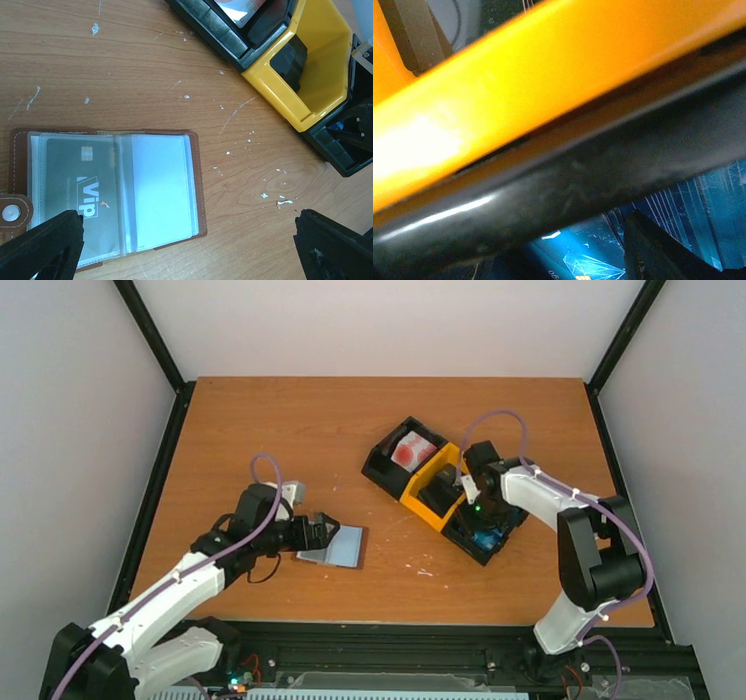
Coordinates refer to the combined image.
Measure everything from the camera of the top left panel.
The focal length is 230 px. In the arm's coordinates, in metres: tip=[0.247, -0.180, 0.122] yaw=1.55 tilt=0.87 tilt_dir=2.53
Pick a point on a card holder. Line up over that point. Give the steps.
Card holder: pixel (110, 195)
Going straight down, the gripper lands at: (117, 213)
Gap right in the image ≈ -0.006 m
Gap up in the image ≈ 0.014 m
Image right, in the arm's axes = (cos(yaw), sin(yaw)) = (cos(1.55), sin(1.55)) = (0.021, 1.000)
Image up, in the arm's axes = (-sin(yaw), cos(yaw)) = (-1.000, 0.021)
Move = gap right · image right + gap up · image up = -0.006 · (0.021, 1.000) + 0.014 · (-1.000, 0.021) = (-0.014, -0.006) m
Goal = tip + move = (0.247, -0.180) + (-0.014, -0.006) = (0.233, -0.186) m
Distance to move = √((-0.014)² + (-0.006)²) = 0.015 m
Already lined up (within 0.02 m)? 0.015 < 0.02, so yes
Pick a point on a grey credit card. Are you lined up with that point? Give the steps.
Grey credit card: pixel (78, 189)
Going straight down, the gripper lands at: (117, 213)
Gap right in the image ≈ -0.029 m
Gap up in the image ≈ 0.017 m
Image right, in the arm's axes = (cos(yaw), sin(yaw)) = (cos(1.55), sin(1.55)) = (0.021, 1.000)
Image up, in the arm's axes = (-sin(yaw), cos(yaw)) = (-1.000, 0.021)
Move = gap right · image right + gap up · image up = -0.029 · (0.021, 1.000) + 0.017 · (-1.000, 0.021) = (-0.018, -0.029) m
Goal = tip + move = (0.247, -0.180) + (-0.018, -0.029) = (0.229, -0.209) m
Distance to move = √((-0.018)² + (-0.029)²) = 0.034 m
Lined up (within 0.02 m)? 0.034 ≥ 0.02, so no
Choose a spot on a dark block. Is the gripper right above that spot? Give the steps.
Dark block: pixel (288, 58)
Going straight down, the gripper lands at: (117, 213)
Gap right in the image ≈ 0.240 m
Gap up in the image ≈ 0.219 m
Image right, in the arm's axes = (cos(yaw), sin(yaw)) = (cos(1.55), sin(1.55)) = (0.021, 1.000)
Image up, in the arm's axes = (-sin(yaw), cos(yaw)) = (-1.000, 0.021)
Move = gap right · image right + gap up · image up = 0.240 · (0.021, 1.000) + 0.219 · (-1.000, 0.021) = (-0.214, 0.245) m
Goal = tip + move = (0.247, -0.180) + (-0.214, 0.245) = (0.033, 0.065) m
Distance to move = √((-0.214)² + 0.245²) = 0.325 m
Lined up (within 0.02 m)? 0.325 ≥ 0.02, so no
